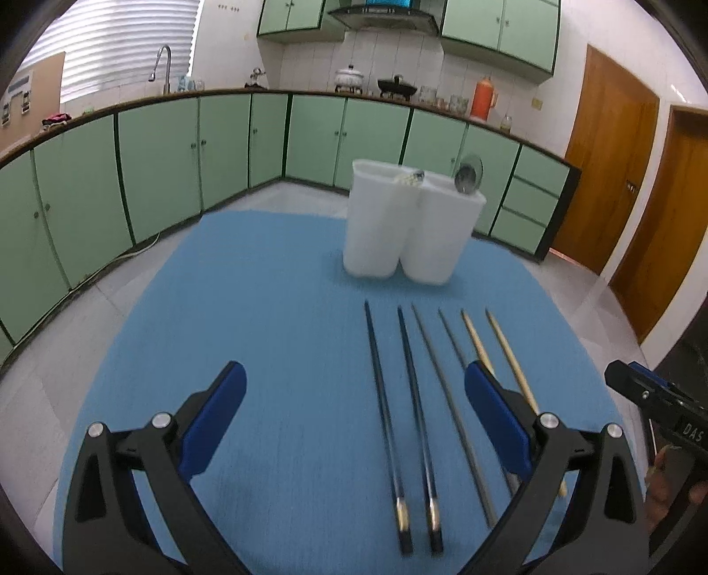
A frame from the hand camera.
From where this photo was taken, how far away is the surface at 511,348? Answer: Around 10.6in.
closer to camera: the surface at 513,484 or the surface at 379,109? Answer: The surface at 513,484.
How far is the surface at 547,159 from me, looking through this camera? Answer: Around 49.5in.
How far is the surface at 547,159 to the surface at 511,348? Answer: Around 67.0in.
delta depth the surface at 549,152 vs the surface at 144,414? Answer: Around 42.6in.
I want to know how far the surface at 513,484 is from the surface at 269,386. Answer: Around 8.4in.
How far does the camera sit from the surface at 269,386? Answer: Around 7.8in.
